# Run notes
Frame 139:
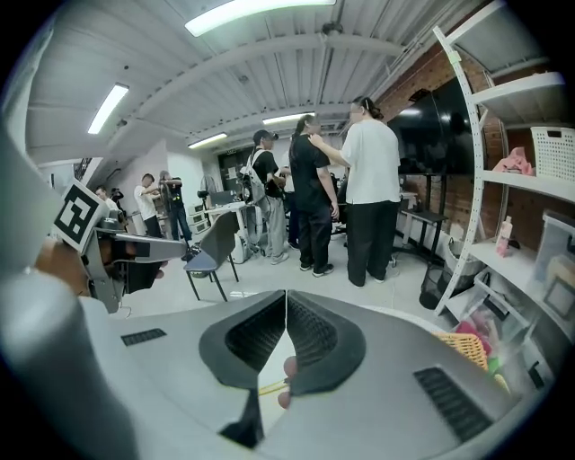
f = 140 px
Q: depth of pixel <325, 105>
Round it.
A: Around 8ft
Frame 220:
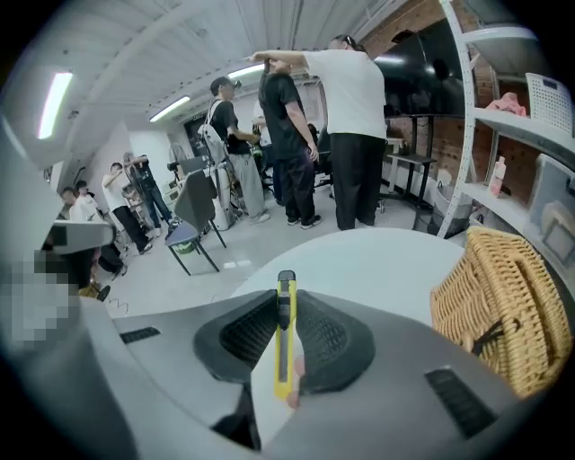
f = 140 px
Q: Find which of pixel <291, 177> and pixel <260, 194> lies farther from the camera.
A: Pixel <260, 194>
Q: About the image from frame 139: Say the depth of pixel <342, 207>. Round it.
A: Around 6ft
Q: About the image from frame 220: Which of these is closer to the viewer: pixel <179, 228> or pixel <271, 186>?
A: Pixel <179, 228>
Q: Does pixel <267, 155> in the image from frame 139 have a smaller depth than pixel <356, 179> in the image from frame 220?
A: No
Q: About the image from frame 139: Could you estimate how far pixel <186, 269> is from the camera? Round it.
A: Around 3ft
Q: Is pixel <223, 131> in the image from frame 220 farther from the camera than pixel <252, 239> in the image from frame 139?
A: No
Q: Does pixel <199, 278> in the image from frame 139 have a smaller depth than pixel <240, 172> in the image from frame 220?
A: No
